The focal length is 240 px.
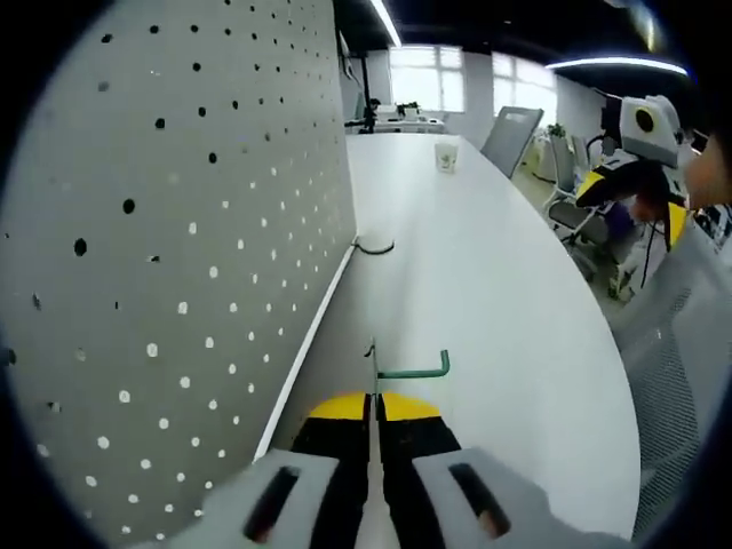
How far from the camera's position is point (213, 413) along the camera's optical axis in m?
0.10

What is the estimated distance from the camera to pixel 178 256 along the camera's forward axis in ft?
0.27

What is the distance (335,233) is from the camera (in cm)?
27.4

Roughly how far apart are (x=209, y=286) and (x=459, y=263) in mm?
282

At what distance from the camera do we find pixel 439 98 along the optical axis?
4025 millimetres

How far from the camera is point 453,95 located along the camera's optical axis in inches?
154.89

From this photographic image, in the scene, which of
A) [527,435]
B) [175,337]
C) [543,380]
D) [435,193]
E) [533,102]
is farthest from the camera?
[533,102]

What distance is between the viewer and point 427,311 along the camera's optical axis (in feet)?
0.81

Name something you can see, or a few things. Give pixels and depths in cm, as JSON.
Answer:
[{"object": "paper cup", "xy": [446, 156], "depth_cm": 60.1}, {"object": "pegboard", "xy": [195, 230], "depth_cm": 8.9}, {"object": "dark bent hook", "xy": [371, 252], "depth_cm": 33.3}, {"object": "green hook", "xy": [414, 374], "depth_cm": 19.0}]

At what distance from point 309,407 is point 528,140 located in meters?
0.83

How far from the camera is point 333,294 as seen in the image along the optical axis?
277 mm

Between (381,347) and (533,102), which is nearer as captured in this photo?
(381,347)

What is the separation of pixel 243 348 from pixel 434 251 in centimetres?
27.2

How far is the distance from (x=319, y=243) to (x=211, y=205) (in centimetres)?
13.9

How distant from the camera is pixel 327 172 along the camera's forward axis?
232mm

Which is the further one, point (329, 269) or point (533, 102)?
point (533, 102)

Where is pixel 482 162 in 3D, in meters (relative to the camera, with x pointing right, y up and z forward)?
(0.413, 0.430, 0.750)

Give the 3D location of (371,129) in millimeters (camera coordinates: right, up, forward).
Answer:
(9, 1298, 1812)
